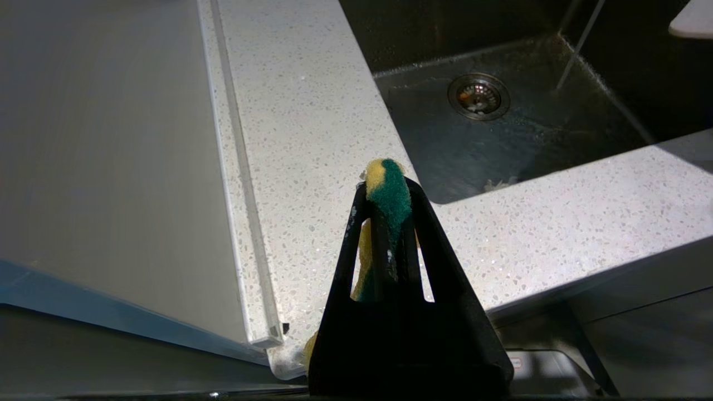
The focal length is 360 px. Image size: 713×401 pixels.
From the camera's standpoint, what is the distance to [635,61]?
0.650 meters

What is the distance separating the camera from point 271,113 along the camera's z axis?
1.297 feet

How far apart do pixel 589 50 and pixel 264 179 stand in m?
0.736

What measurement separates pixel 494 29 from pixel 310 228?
1.995ft

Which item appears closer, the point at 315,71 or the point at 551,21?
the point at 315,71

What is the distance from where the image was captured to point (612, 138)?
65.5cm

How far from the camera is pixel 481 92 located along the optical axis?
70.4 cm

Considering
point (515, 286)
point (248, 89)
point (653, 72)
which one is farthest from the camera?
point (653, 72)

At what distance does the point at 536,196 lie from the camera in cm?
33.7

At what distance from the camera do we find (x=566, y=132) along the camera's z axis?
662 millimetres

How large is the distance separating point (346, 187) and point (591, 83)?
0.644 metres

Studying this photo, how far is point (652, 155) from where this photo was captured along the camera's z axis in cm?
35.1

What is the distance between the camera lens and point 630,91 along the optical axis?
67.2 centimetres

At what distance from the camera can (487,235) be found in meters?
0.321

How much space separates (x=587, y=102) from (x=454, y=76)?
259mm

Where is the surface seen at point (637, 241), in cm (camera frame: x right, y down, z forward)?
(24.6, 3.1, 31.4)

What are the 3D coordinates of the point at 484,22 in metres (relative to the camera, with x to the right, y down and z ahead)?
(0.244, -0.350, 0.684)

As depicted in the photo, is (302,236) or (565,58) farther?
(565,58)

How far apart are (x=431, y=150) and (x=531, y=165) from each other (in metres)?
0.176

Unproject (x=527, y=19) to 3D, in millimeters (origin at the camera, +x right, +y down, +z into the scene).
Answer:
(337, -367, 706)

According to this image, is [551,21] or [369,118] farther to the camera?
[551,21]

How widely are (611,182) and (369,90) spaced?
0.856 ft

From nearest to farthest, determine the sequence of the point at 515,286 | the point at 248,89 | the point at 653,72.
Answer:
the point at 515,286, the point at 248,89, the point at 653,72
